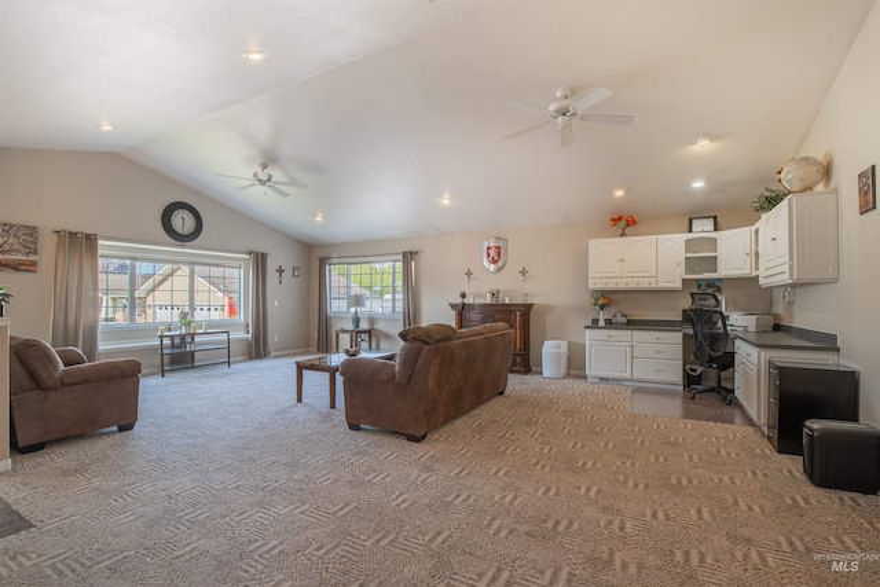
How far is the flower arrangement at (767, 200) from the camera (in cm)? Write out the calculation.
Endpoints: (755, 212), (781, 188)
Real span ≈ 37.6 cm
Span in pixels = √((781 − 755)² + (212 − 188)²) = 35 px
Focal length ≈ 420 px
Distance from the camera = focal length × real span ÷ span in pixels = 420 × 37.6 ÷ 35 = 451.2 cm
